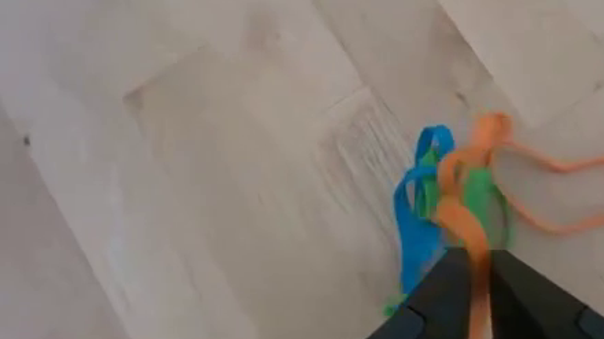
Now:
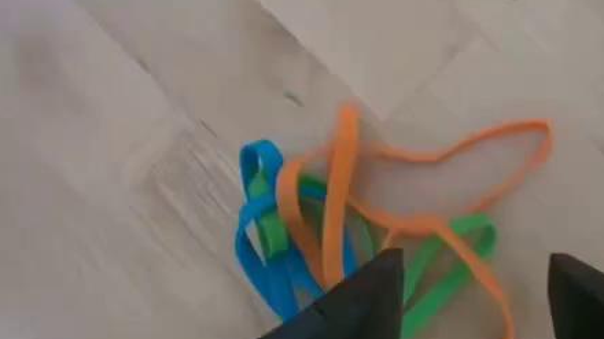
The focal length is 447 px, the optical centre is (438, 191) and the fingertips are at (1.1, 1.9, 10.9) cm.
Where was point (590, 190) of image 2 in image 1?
out of view
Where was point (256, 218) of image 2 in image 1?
[417, 180]
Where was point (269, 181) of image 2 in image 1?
[437, 157]
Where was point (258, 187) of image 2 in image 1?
[428, 159]
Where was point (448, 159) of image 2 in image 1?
[576, 172]
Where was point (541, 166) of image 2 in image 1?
out of view
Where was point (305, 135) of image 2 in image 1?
[466, 128]
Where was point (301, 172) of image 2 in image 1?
[460, 156]
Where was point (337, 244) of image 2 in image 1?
[476, 216]
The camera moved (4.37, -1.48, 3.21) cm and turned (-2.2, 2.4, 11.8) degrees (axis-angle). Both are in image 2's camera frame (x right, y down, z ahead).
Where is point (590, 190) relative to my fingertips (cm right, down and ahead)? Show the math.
Match in image 1: out of view, so can't triangulate
Depth: about 15.3 cm
Right of the camera = (x - centre x) * depth / focal length = (590 - 438) * 15.3 / 447 = 5.2 cm
Down from the camera = (y - centre y) * depth / focal length = (190 - 191) * 15.3 / 447 = 0.0 cm
From the fingertips = (right, down, depth) - fingertips = (5.2, 0.0, 15.3) - (1.1, 1.9, 10.9) = (4.1, -1.9, 4.4) cm
Between the fingers? no
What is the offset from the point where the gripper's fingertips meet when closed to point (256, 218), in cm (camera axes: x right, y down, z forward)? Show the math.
Match in image 1: (417, 180)
Lens distortion: small
Corrected for the turn = (417, 180) rotated by (2.2, -2.4, -11.8) degrees = (395, 169)
Disparity in x = 395 - 256 = 139 px
Pixels from centre = 395 - 438 = -43 px
Depth = (focal length * move right - pixels from centre * move ahead) / disparity = (447 * 4.37 - (-43) * 3.21) / 139 = (1953.39 - (-138.03)) / 139 = 2091.42 / 139 = 15.0 cm
Right of the camera = (x - centre x) * depth / focal length = (256 - 438) * 15.0 / 447 = -6.1 cm
Down from the camera = (y - centre y) * depth / focal length = (218 - 191) * 15.0 / 447 = 0.9 cm
From the fingertips = (right, down, depth) - fingertips = (-6.1, 0.9, 15.0) - (1.1, 1.9, 10.9) = (-7.2, -1.0, 4.1) cm
Between the fingers? no
